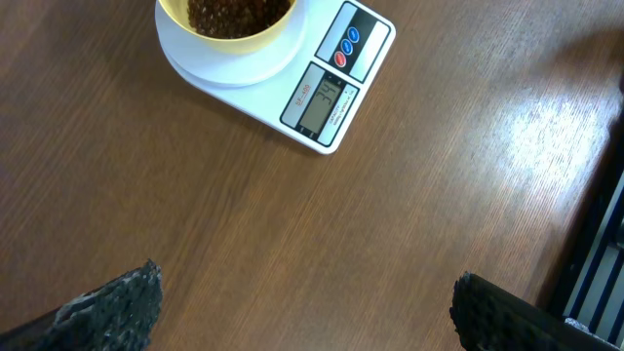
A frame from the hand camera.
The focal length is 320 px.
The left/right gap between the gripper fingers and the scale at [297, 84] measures 0.5 in to the left.
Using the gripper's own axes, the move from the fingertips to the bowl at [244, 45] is 2.2 in to the left, 2.2 in up and 8.1 in forward.
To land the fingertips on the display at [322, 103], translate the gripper 0.4 in to the right, 0.0 in up and 9.3 in forward.
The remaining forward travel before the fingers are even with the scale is 9.5 in.
